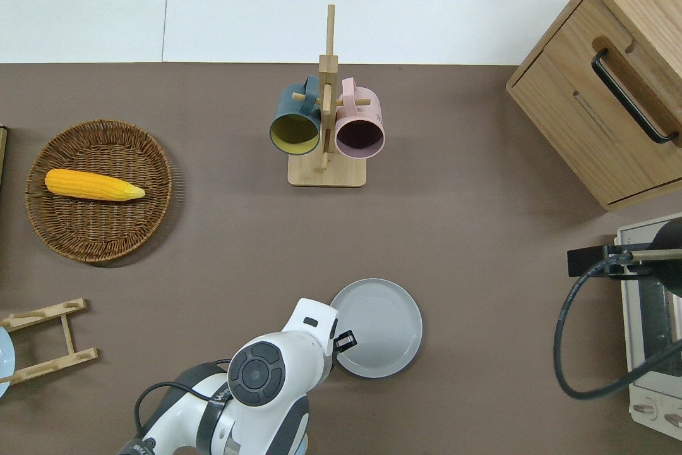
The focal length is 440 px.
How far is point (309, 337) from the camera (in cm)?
61.2
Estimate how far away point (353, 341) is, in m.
0.743
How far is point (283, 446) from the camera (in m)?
0.520
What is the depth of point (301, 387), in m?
0.539
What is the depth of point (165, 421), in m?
0.522
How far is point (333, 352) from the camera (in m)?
0.690
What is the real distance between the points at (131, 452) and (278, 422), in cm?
16.1
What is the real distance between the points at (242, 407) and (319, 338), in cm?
16.3
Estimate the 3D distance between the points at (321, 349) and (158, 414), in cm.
21.7
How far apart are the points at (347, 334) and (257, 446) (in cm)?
27.0
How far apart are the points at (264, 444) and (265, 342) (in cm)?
11.8
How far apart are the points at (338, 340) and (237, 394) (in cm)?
27.5
